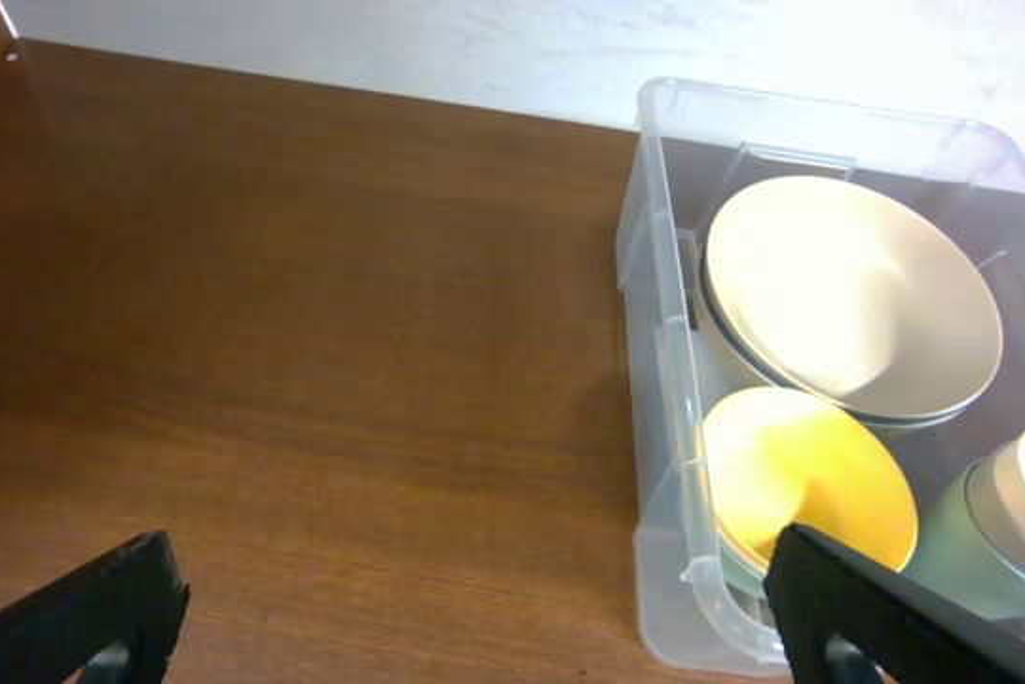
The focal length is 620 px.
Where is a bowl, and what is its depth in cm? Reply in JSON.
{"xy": [853, 306], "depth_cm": 47.7}
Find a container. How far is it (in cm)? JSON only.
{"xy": [727, 135], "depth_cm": 47.7}
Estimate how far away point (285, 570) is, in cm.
35.3
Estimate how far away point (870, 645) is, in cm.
7.3
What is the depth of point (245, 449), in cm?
39.5
